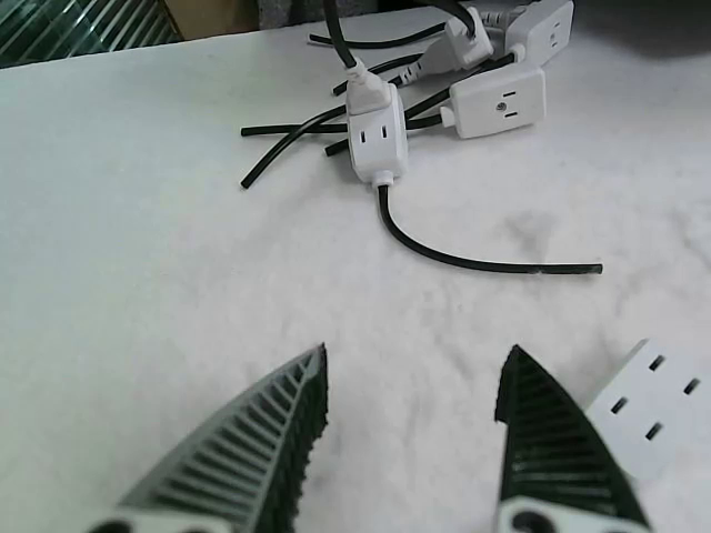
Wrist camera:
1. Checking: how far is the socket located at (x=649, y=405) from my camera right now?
~17.3 cm
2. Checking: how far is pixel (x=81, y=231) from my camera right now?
~30.2 cm
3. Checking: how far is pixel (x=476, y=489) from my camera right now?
~17.4 cm
